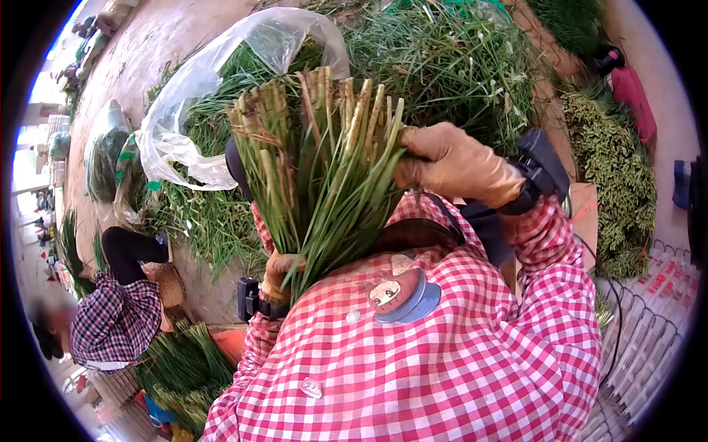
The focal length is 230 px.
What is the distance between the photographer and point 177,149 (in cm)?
46.5

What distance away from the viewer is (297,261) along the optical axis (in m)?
0.237

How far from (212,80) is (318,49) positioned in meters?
0.317

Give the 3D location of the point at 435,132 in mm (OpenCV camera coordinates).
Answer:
(65, -69, 180)

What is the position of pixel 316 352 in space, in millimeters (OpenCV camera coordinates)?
(-38, 121, 170)

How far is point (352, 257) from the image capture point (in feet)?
0.910

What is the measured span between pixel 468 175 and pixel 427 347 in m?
0.141

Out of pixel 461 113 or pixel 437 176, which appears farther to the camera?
pixel 461 113

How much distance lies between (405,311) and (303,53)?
602 mm

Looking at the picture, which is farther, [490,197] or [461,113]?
[461,113]

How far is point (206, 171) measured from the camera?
48.6 cm

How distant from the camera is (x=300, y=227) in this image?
0.251m

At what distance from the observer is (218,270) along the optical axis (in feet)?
2.747

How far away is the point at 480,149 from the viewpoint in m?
0.181

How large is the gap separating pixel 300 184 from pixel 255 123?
0.084m

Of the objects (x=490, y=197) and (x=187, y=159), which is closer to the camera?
(x=490, y=197)

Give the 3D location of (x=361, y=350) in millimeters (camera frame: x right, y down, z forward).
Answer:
(1, 107, 155)

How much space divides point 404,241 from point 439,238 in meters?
0.053

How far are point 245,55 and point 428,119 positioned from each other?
0.550 metres

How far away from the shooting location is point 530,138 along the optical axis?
16.1 centimetres

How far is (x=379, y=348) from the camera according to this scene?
0.504 feet
